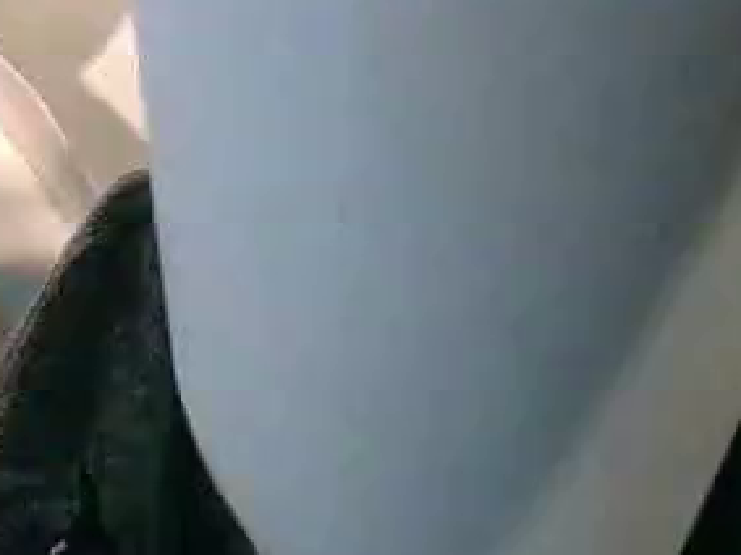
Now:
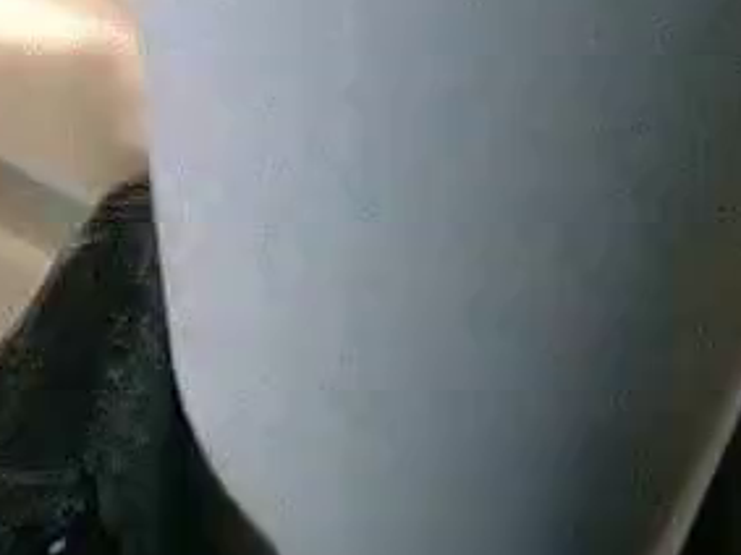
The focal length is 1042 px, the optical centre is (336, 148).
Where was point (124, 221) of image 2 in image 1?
on the gripper
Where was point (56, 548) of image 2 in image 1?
on the gripper
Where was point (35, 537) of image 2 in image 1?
on the gripper
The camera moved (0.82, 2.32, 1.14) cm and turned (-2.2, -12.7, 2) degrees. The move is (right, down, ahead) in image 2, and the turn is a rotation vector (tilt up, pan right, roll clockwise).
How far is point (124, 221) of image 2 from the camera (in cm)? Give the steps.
In image 1: it moves with the camera, so can't triangulate
Depth by eye ~ 8.1 cm
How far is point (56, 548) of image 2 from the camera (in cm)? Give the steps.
In image 1: it moves with the camera, so can't triangulate
Depth by eye ~ 5.8 cm
